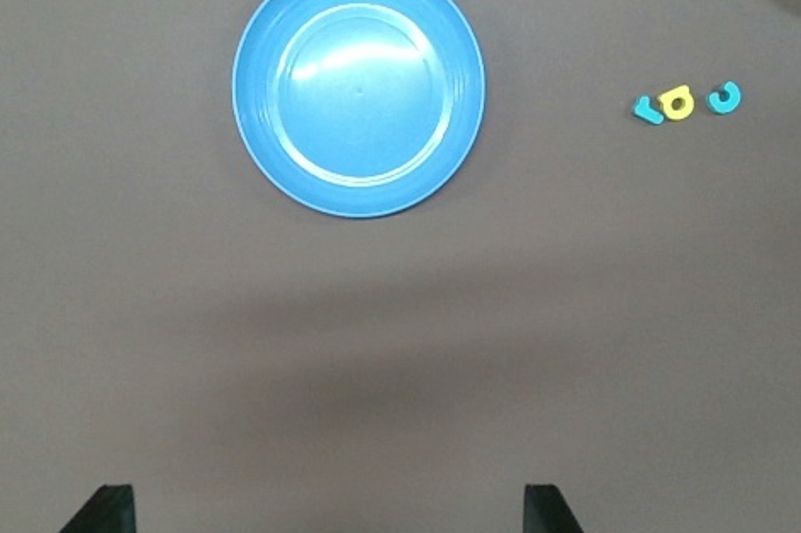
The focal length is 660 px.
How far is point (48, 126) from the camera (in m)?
0.54
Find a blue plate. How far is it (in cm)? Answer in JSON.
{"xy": [358, 72], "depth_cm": 53.0}
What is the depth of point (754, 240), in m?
0.56
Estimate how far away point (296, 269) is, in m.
0.56
